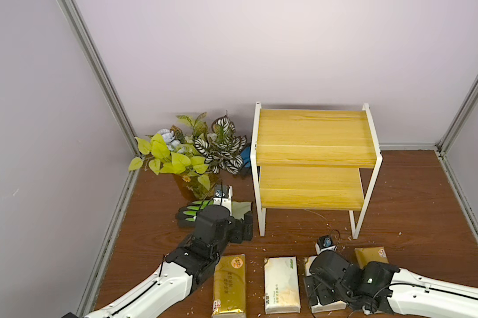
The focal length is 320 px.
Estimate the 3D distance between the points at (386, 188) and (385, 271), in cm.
58.3
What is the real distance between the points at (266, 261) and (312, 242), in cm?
17.3
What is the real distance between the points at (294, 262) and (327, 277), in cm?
26.9
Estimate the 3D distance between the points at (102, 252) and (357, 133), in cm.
85.8
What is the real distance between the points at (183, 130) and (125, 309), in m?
0.625
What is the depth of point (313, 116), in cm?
85.5
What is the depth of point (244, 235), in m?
0.794
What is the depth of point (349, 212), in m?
1.046
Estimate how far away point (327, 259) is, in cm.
61.7
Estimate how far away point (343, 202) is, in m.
0.880
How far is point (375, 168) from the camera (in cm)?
73.3
